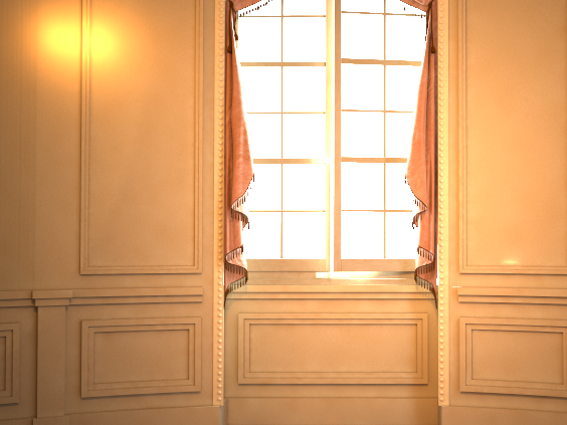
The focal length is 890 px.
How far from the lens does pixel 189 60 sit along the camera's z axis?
5.50m

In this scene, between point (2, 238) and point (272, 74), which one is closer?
point (2, 238)

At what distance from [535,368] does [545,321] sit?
29 cm

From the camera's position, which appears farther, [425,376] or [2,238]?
[425,376]

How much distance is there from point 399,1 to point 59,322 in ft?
9.31

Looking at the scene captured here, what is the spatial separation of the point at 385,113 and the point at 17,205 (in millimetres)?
2247

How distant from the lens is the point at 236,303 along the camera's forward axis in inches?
226

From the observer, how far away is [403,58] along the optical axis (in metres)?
5.64

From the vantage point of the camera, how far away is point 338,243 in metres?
5.55

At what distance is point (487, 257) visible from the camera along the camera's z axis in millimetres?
5241

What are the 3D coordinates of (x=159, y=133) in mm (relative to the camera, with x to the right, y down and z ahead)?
(-736, -475, 5461)

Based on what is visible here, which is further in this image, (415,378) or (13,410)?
(415,378)

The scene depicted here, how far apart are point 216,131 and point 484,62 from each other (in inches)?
65.9

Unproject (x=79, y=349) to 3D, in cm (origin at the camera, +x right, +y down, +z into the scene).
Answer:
(-117, 79, 530)

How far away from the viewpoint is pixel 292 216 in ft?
18.8

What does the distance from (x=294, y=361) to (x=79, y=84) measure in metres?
2.12

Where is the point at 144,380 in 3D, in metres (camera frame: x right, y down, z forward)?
(-0.82, 1.00, 5.40)

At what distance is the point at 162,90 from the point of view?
5471mm

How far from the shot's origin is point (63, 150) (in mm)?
5307

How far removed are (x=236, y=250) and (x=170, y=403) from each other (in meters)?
0.99

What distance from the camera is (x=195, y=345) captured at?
17.8 feet
